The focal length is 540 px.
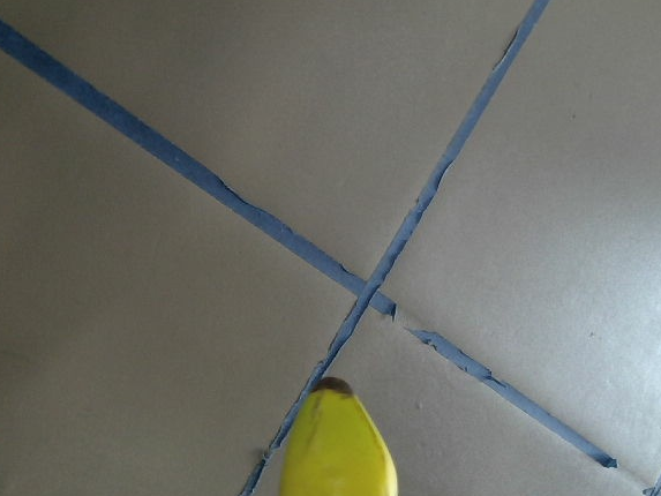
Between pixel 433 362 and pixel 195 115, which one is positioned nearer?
pixel 195 115

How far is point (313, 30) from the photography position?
0.917 ft

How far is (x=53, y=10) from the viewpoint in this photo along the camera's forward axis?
224mm

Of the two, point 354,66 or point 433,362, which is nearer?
point 354,66

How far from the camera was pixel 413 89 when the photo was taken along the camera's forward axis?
1.031 ft

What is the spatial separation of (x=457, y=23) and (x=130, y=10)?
187mm

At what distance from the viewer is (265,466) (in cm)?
30.7

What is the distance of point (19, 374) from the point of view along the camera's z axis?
0.784 feet

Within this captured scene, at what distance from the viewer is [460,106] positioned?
33.2cm

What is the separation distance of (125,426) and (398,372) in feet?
0.540

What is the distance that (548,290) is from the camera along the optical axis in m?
0.396

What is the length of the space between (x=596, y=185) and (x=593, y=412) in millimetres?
187

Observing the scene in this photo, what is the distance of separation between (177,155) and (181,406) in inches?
5.08

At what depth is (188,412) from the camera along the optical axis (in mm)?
280

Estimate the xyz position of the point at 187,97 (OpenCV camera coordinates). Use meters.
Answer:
(-0.068, -0.072, 0.255)

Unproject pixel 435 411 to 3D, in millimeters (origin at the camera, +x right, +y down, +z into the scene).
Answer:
(70, 109, 362)

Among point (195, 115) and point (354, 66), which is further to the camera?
point (354, 66)

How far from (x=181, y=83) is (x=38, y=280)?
11.2cm

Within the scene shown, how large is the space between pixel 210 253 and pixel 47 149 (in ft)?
0.287

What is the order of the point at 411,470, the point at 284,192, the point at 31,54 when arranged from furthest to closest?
the point at 411,470 → the point at 284,192 → the point at 31,54

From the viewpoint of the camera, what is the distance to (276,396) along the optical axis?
30.3 centimetres

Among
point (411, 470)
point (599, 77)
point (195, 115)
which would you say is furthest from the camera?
point (599, 77)

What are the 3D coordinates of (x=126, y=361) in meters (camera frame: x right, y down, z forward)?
(-0.100, 0.056, 0.261)
